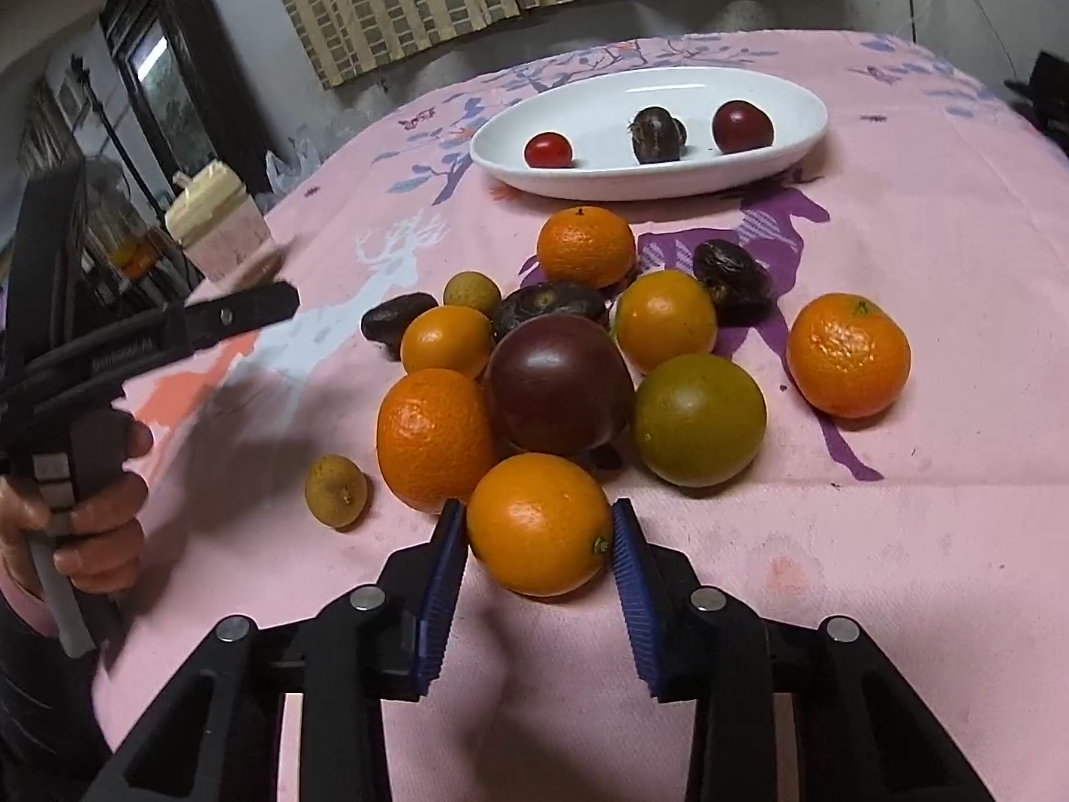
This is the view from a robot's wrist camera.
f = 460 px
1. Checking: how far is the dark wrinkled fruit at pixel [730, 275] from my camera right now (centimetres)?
15.2 centimetres
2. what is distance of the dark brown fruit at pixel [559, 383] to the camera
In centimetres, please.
11.4 centimetres
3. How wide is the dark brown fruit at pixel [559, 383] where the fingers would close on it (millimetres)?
38 millimetres
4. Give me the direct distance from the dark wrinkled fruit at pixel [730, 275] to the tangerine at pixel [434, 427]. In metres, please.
0.114 metres
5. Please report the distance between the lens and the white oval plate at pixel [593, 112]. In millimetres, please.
353 millimetres
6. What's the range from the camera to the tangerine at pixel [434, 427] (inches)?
5.0 inches
